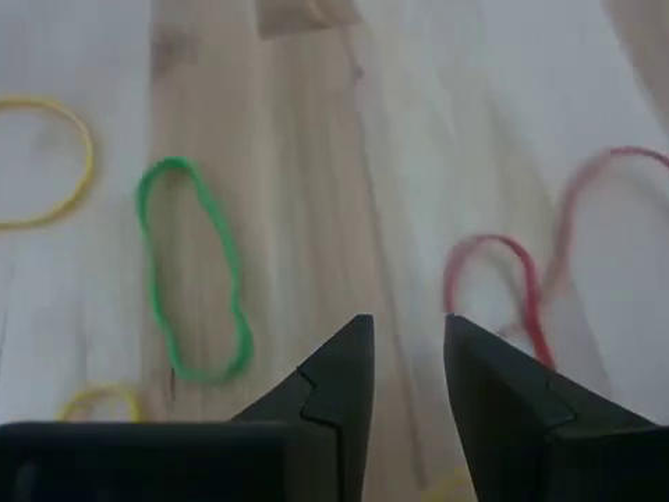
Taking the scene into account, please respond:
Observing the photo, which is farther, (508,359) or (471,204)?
(471,204)

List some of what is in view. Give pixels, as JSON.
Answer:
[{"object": "green band", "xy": [191, 272]}, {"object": "red band", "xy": [531, 279]}]

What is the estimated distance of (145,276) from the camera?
15.0 centimetres

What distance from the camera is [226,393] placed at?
13.3cm

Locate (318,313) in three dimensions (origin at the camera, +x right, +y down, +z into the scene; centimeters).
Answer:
(-0.5, 1.9, 13.7)

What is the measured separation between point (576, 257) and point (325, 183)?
0.083m

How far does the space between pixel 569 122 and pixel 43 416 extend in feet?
0.623

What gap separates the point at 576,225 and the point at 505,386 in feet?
0.289

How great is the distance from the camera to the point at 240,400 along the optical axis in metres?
0.131

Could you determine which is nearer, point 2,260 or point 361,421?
point 361,421

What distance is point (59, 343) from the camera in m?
0.146

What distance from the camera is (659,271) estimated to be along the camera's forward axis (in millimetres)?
127

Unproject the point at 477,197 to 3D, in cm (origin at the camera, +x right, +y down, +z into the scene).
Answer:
(4.6, -1.7, 14.4)

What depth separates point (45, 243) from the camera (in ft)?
0.525

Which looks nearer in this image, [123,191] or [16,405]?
[16,405]

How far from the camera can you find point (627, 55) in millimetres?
156

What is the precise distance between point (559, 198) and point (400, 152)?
5.4 centimetres

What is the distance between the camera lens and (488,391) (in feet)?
0.247
